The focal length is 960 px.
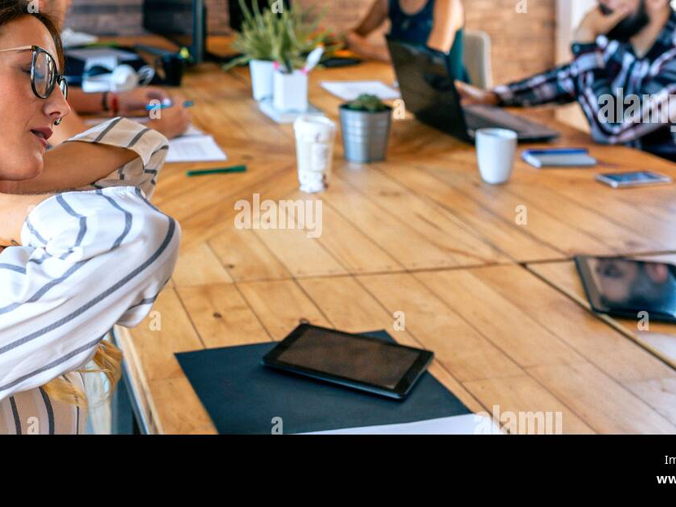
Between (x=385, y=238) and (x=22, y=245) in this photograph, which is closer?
(x=22, y=245)

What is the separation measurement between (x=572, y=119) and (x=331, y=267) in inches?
176

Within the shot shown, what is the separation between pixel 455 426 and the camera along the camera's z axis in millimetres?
1139

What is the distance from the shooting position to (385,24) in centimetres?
486

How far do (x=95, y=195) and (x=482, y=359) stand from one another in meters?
0.70

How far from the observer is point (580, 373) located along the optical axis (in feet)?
4.16

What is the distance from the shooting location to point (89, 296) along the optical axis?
2.44 ft

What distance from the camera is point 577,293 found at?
1547mm

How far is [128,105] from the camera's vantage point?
2762 mm

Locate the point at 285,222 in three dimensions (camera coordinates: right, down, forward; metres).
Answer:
(-0.11, -0.06, 1.90)

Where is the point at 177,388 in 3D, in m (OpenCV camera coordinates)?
(-0.20, 0.17, 1.20)

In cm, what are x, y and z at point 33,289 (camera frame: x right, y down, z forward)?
(-24, 3, 73)

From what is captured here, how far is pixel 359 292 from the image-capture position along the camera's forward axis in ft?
5.05

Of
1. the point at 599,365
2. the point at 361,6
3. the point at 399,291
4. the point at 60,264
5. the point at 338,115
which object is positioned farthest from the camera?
the point at 361,6

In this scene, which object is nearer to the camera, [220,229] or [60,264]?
[60,264]

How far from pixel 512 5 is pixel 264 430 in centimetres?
491

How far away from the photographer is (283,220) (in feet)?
6.29

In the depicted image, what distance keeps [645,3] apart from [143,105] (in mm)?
1428

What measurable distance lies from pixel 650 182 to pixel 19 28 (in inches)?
64.1

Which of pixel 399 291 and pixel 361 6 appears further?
pixel 361 6

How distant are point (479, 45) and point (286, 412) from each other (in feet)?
11.1

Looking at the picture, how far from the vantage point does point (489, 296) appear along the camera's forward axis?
5.02 feet

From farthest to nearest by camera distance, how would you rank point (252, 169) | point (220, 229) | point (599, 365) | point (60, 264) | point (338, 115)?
point (338, 115), point (252, 169), point (220, 229), point (599, 365), point (60, 264)
